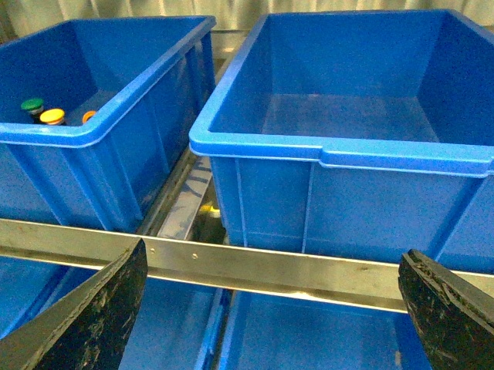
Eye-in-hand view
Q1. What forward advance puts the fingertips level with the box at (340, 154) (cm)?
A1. 14.5

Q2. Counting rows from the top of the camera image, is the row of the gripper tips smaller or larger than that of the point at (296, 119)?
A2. larger

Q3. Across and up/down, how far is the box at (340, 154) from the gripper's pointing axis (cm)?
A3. right 6.4 / down 2.7

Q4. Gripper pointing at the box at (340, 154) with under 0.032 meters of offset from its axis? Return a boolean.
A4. false

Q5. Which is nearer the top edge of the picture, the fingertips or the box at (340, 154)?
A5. the box at (340, 154)

